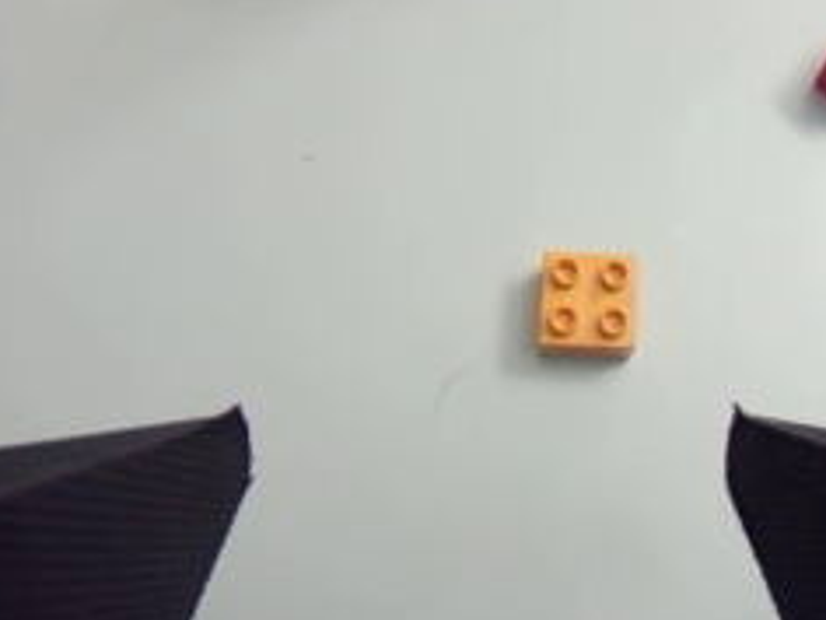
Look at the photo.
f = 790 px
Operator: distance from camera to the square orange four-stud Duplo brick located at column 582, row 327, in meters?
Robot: 0.256
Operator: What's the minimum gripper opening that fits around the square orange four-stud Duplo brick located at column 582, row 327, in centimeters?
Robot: 3.1
